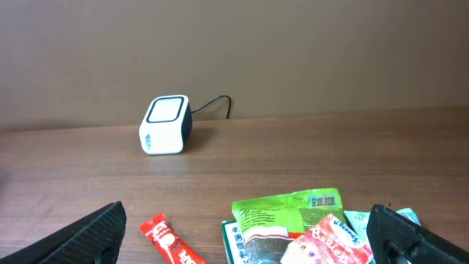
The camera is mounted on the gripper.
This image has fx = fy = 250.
To line the gripper up with the green packet @ x=275, y=217, it should move 0.031 metres to the right and 0.139 metres down.
In the pointing direction, the distance still to close between the jaws and the red stick packet @ x=172, y=244 is 0.136 metres.
Right now, the white-faced box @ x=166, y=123 is 0.441 metres from the gripper tips.
Lining up the fingers on the red stick packet @ x=172, y=244 means moving them 0.088 metres to the left and 0.181 metres down.
The green packet @ x=275, y=217 lies at roughly 0.277 metres from the camera.
